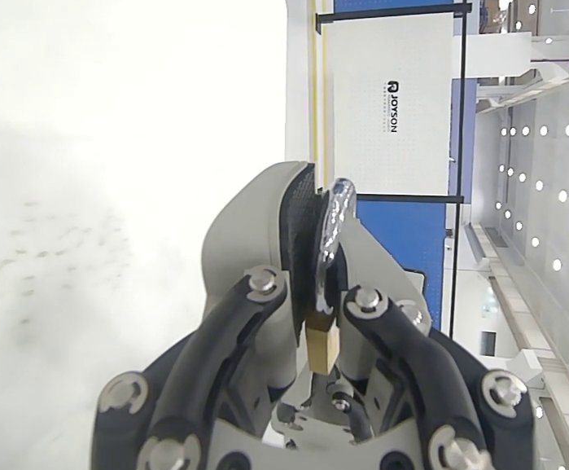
- the spot at pixel (552, 72) ↔ the padlock @ (323, 345) distance: 613.9 centimeters
- the padlock @ (323, 345) depth value: 12.0 centimeters
- the spot at pixel (456, 175)/the spot at pixel (552, 72) closer to camera: the spot at pixel (456, 175)
- farther-by the spot at pixel (173, 128) vs the spot at pixel (343, 246): 26.4 centimeters
- real distance the spot at pixel (63, 371) to the spot at pixel (343, 246): 26.1 centimeters
- distance the spot at pixel (173, 128) to the spot at pixel (528, 44): 523.9 centimeters
- greater camera distance (the spot at pixel (63, 371), the spot at pixel (383, 360)): the spot at pixel (63, 371)
